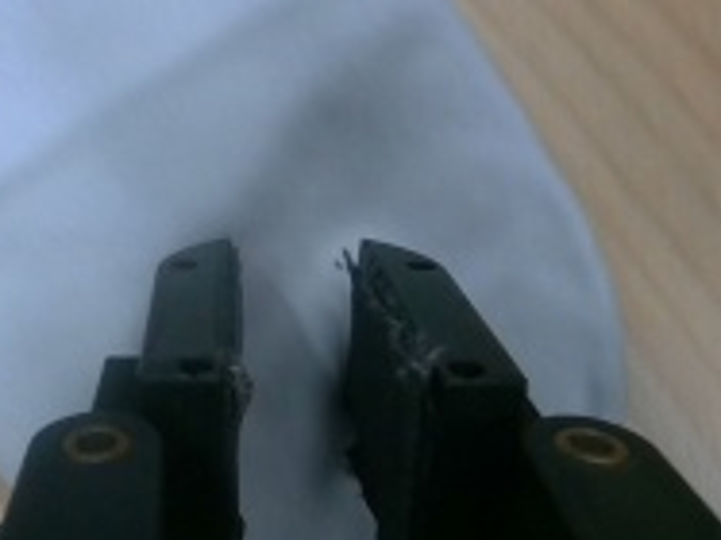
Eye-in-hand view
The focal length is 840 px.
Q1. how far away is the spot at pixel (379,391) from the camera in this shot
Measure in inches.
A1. The camera is 3.4 in from the spot at pixel (379,391).

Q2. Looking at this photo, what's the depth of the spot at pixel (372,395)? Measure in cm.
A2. 8.9 cm, roughly.

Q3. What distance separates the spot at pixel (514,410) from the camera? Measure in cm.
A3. Depth: 7.6 cm.

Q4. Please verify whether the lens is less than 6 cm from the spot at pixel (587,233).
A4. no

